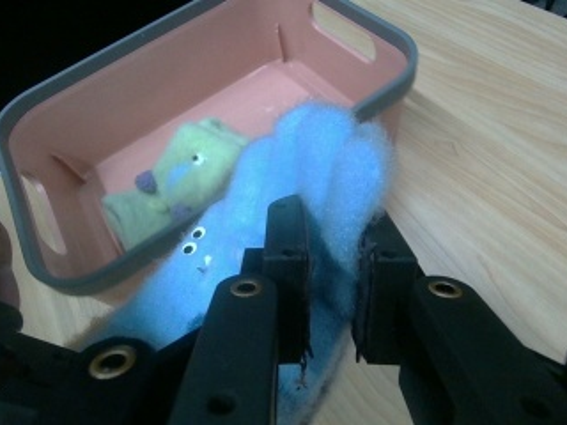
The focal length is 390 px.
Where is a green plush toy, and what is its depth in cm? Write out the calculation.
Pixel: (179, 186)
Endpoints: (118, 236), (231, 131)
Span in pixels = √((231 - 118)² + (236 - 131)²) = 154 px
Physical span ≈ 10.8 cm
Distance from the camera = focal length · physical span / span in pixels = 390 · 10.8 / 154 = 27.4 cm
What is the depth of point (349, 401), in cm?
22.3
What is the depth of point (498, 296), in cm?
23.8
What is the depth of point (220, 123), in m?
0.298
